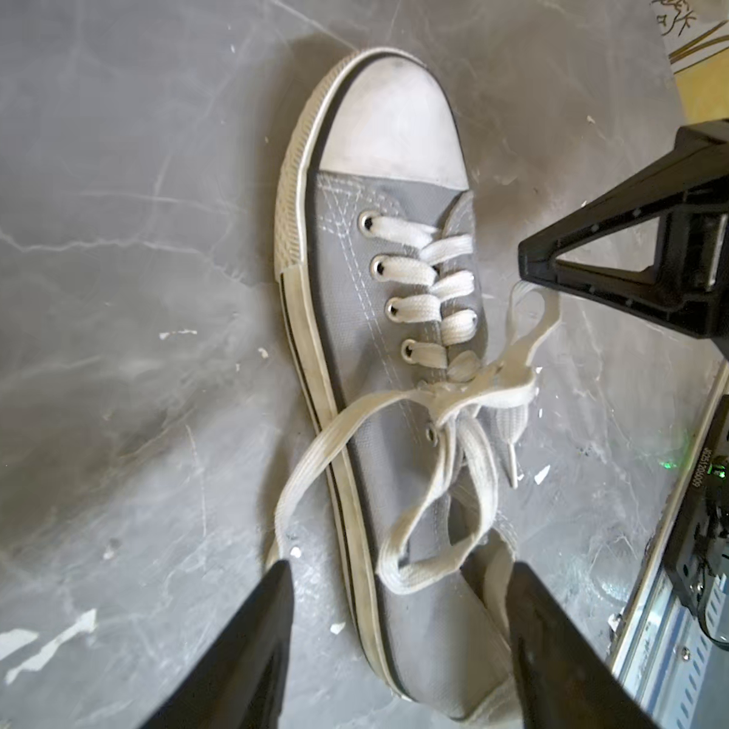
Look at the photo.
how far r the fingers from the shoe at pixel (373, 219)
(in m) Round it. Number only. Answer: 0.11
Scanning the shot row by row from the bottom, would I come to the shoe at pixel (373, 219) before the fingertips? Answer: no
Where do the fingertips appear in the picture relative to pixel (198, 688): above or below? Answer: above
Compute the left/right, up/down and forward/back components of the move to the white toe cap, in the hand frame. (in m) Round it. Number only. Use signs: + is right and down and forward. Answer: [0.00, -0.09, 0.11]
